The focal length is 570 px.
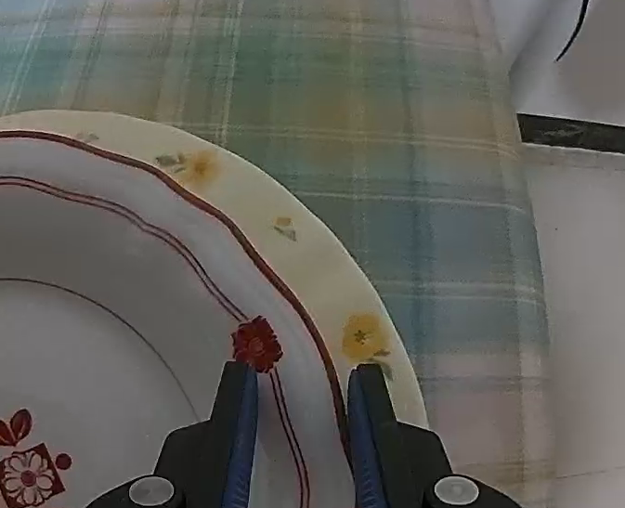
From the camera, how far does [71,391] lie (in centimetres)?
13.8

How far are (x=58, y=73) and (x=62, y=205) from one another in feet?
0.34

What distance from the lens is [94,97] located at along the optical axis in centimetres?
20.4

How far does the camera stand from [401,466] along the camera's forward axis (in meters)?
0.09

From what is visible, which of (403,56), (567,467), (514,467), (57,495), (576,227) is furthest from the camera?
(576,227)

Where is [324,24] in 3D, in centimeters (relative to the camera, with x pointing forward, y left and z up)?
(22.4, -0.5, 9.5)

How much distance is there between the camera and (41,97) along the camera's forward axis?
203mm

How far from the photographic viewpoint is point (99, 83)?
0.21m

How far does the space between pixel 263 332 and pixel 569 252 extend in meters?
1.01

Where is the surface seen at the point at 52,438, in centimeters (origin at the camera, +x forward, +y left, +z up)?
(13.4, 6.8, -4.9)

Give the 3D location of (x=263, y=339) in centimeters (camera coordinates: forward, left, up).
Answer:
(12.7, 1.1, -1.9)

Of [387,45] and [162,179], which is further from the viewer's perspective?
[387,45]

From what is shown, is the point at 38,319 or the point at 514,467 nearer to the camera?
the point at 38,319

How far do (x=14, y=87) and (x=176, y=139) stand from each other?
0.11m

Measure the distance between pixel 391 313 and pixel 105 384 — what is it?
0.09 meters

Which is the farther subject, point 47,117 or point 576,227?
point 576,227

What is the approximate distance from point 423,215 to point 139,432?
0.383 feet

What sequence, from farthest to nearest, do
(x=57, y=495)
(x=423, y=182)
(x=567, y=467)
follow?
(x=567, y=467)
(x=423, y=182)
(x=57, y=495)

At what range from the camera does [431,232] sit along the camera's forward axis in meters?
0.19

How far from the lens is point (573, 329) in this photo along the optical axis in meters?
0.96

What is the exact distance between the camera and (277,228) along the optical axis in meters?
0.14

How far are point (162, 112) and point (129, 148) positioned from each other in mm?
65

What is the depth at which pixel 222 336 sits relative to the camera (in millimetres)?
131
